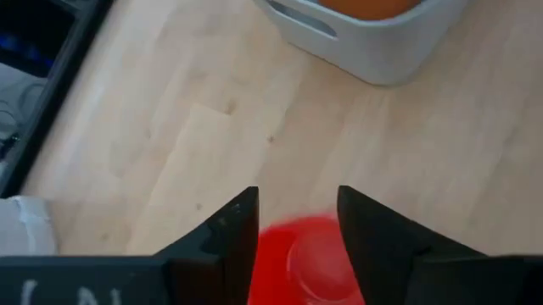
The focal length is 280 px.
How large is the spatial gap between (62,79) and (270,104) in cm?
29.6

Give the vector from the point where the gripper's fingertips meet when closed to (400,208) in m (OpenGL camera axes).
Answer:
(0.069, -0.014, -0.061)

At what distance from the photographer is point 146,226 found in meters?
0.25

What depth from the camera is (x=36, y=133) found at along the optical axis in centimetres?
34.2

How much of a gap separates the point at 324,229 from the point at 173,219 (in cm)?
13.3

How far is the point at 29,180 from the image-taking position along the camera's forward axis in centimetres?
34.1

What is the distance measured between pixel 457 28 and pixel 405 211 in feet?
0.41

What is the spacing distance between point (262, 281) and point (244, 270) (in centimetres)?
12.2

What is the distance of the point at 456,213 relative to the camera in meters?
0.16

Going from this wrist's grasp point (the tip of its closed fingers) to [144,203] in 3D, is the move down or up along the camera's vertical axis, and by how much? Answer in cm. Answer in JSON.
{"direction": "down", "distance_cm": 2.6}

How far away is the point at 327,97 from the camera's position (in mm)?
207

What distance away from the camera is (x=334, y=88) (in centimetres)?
20.6

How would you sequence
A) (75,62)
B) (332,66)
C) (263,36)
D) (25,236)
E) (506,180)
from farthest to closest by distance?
(75,62)
(25,236)
(263,36)
(332,66)
(506,180)

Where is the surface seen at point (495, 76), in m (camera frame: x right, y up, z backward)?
(0.135, 0.048, -0.166)

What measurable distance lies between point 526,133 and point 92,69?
0.43 m

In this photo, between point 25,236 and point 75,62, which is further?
point 75,62

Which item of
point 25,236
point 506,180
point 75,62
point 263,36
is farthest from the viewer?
point 75,62

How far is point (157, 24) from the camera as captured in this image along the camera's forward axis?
308 mm

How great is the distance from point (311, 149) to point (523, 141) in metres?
0.12

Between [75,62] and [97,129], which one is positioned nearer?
[97,129]

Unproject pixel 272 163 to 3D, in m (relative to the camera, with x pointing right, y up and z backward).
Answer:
(-0.001, -0.007, -0.212)

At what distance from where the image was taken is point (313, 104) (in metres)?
0.21

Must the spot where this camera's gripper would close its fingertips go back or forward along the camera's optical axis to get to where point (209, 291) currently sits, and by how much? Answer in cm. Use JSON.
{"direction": "back", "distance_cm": 5.8}

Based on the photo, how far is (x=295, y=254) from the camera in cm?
18.7

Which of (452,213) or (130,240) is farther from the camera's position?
(130,240)

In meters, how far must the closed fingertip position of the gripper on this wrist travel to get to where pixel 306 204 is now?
0.09

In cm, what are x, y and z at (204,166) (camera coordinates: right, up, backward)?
(-6.0, -1.0, -23.8)
